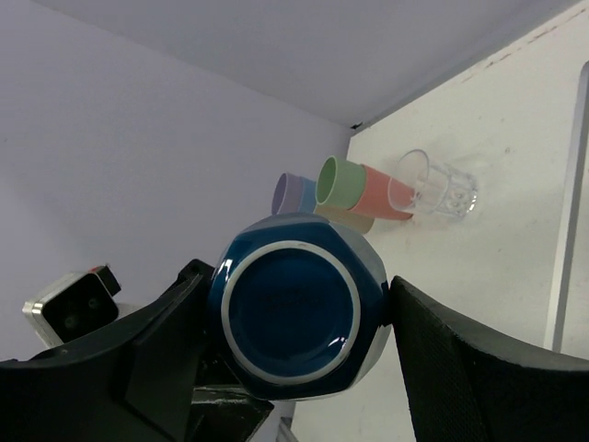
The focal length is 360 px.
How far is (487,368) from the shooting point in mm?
63

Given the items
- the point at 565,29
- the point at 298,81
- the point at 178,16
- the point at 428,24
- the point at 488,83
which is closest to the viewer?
the point at 565,29

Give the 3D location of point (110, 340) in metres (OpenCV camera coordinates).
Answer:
(-0.039, 0.023, 0.074)

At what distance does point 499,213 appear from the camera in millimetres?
430

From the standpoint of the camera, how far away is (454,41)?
0.559 m

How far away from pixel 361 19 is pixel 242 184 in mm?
426

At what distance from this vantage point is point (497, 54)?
1.635 feet

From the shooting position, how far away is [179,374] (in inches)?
3.71

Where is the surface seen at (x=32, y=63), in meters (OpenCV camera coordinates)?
(-0.528, -0.319, 0.701)

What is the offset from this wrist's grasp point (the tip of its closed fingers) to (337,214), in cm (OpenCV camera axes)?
(6.6, -4.1, 51.4)

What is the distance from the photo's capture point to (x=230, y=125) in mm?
836

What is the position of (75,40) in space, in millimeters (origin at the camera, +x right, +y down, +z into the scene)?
(-463, -379, 729)

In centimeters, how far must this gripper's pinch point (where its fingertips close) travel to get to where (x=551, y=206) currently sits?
34.5

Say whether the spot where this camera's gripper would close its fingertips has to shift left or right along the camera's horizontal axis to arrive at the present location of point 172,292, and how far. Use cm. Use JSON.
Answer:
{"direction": "left", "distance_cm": 3.9}

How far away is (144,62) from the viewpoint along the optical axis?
2.542 ft

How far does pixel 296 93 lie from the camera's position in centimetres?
83.0

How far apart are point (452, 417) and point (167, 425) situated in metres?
0.065

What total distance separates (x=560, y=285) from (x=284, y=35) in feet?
1.921

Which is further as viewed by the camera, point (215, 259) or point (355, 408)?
point (215, 259)

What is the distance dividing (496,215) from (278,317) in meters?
0.401

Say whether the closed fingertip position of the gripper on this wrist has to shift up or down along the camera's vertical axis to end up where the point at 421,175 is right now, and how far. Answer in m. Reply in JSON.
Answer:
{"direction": "up", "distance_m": 0.088}

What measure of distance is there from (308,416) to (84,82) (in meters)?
0.824

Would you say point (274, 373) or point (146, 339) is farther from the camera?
point (274, 373)

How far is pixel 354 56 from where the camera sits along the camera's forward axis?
2.148 feet

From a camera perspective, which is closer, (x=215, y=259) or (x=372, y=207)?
(x=372, y=207)

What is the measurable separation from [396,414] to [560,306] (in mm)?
336

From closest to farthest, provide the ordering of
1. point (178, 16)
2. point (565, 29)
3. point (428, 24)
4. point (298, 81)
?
1. point (565, 29)
2. point (428, 24)
3. point (178, 16)
4. point (298, 81)
